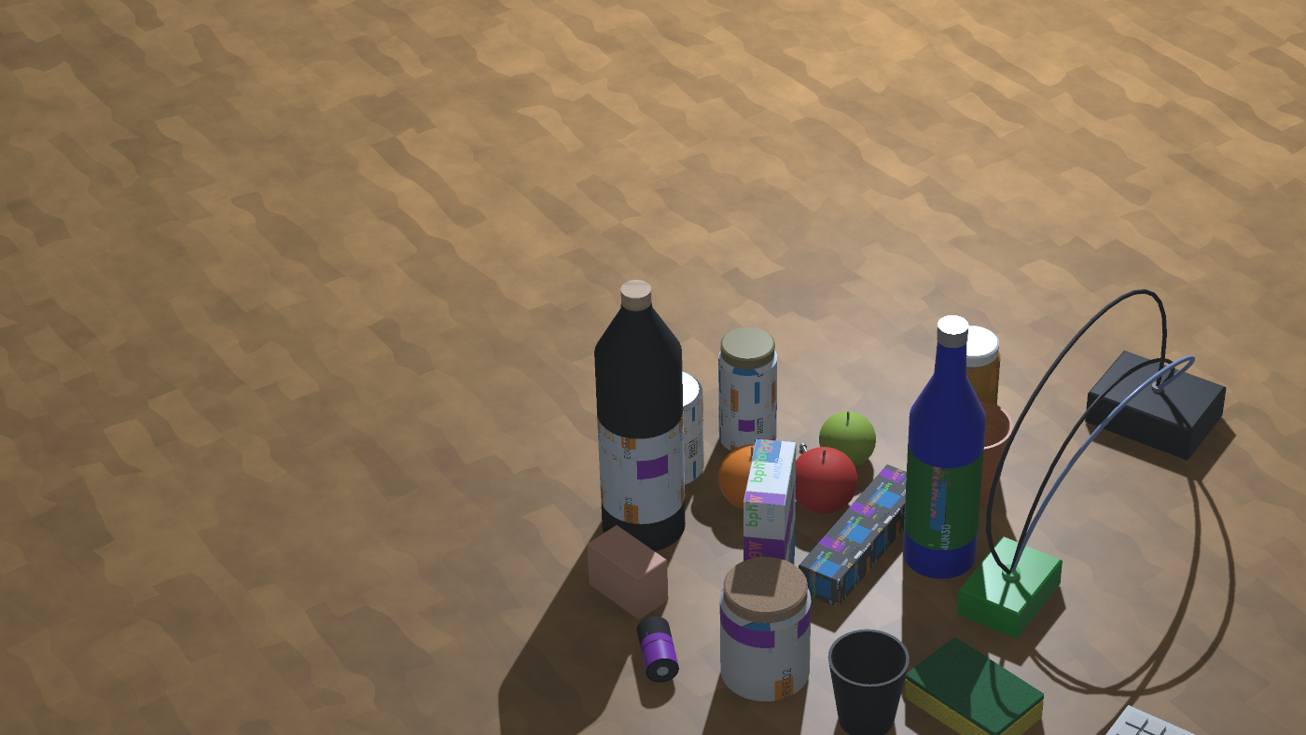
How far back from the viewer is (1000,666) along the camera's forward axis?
103.48 inches

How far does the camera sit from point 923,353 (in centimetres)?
306.7

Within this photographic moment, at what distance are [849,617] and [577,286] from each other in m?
0.635

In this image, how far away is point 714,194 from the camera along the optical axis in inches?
130.75

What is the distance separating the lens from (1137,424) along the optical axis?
2921 mm

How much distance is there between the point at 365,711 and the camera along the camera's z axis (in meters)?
2.646

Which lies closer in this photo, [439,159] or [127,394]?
[127,394]

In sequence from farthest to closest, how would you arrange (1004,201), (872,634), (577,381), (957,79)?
(957,79) → (1004,201) → (577,381) → (872,634)

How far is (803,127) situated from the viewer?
11.262ft

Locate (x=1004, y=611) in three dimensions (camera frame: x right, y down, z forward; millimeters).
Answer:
(350, 243, 2689)

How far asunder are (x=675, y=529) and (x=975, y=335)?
37.8cm

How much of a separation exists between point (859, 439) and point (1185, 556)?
1.185 feet

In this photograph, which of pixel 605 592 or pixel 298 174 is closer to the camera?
pixel 605 592

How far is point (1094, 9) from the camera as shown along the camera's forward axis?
3.639 m

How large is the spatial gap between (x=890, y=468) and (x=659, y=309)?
41.5 centimetres

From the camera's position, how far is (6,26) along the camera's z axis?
12.036ft

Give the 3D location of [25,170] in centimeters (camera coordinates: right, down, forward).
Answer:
(-78.9, -24.8, 339.6)
